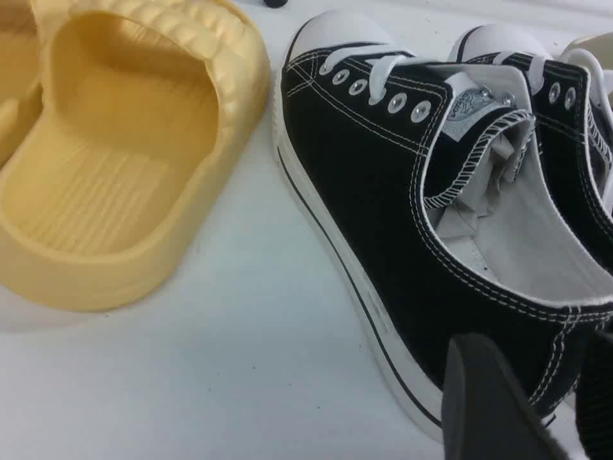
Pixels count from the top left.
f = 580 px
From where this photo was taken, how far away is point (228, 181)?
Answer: 0.295 m.
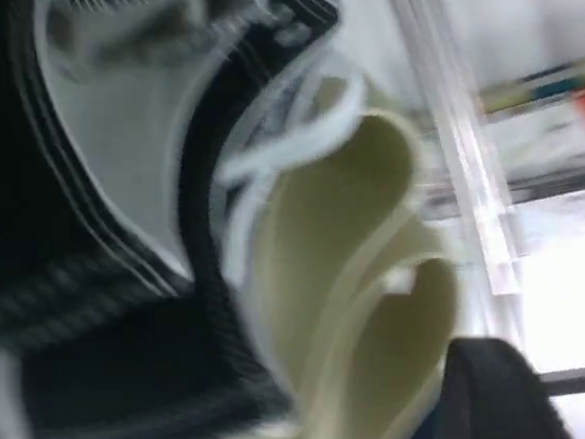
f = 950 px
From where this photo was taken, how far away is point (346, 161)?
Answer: 0.435 m.
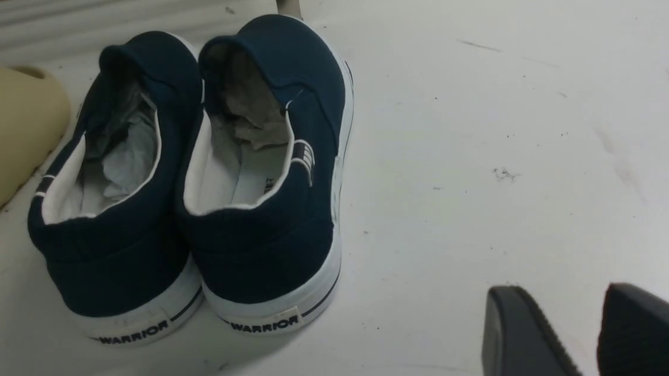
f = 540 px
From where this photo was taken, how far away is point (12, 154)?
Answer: 0.354 m.
